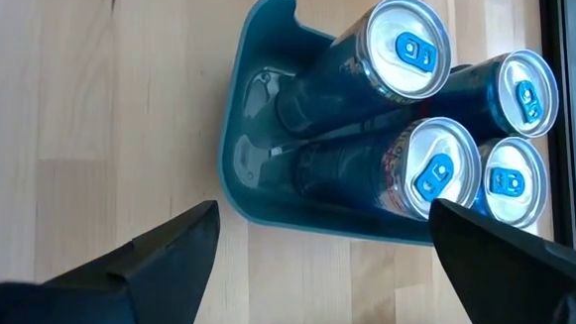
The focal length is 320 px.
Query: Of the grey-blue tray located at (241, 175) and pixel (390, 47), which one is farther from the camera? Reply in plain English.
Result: That's the grey-blue tray located at (241, 175).
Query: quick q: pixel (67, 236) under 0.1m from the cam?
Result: no
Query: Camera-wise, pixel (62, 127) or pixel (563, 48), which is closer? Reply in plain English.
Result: Going with pixel (62, 127).
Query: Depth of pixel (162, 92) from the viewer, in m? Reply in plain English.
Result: That's 0.253m.
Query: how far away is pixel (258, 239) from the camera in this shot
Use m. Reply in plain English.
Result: Approximately 0.267m.
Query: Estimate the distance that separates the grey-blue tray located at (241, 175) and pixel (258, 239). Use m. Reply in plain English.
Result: Just about 0.055m.
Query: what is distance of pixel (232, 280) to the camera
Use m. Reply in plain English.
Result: Its depth is about 0.258m.
